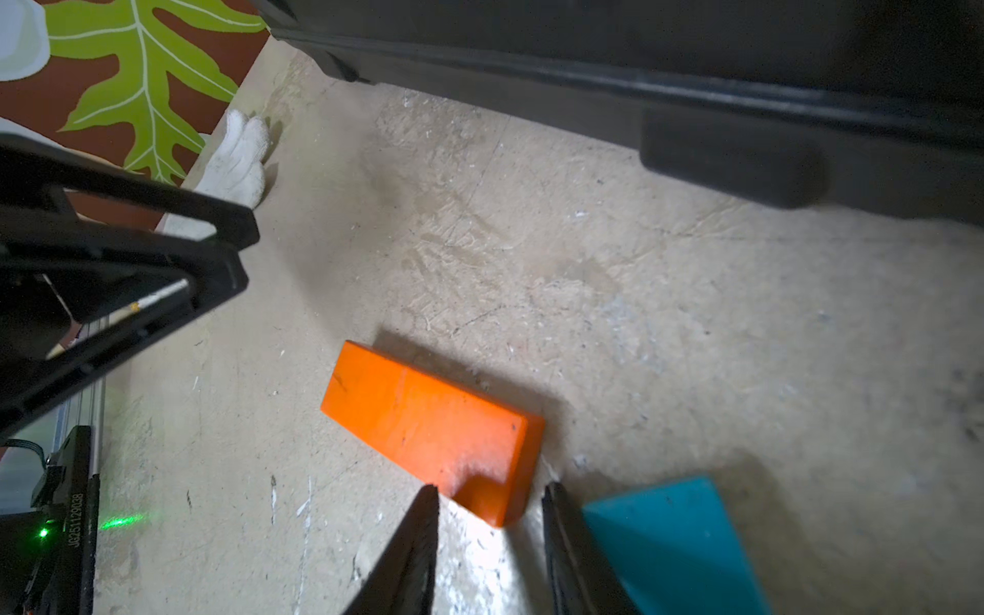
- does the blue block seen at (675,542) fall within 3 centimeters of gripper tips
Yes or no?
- No.
